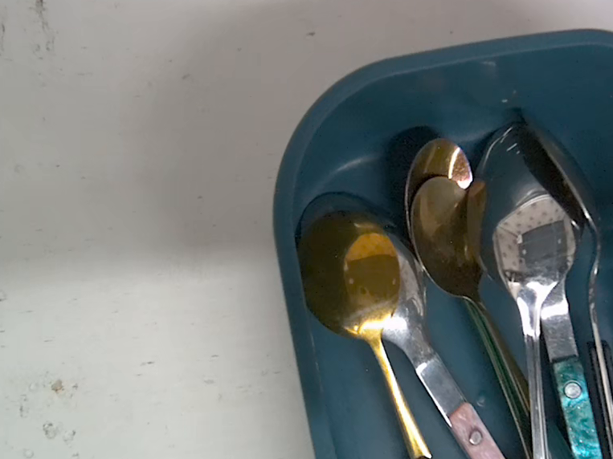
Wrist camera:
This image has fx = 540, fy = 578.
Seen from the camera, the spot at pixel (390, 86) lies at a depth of 182 mm.
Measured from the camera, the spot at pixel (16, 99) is 218 mm away.
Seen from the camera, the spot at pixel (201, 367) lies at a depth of 217 mm.
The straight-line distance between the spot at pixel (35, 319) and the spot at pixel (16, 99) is 81 mm.
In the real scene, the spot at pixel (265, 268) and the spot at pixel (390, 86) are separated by 88 mm, point to point.
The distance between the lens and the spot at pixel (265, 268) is 226 mm.
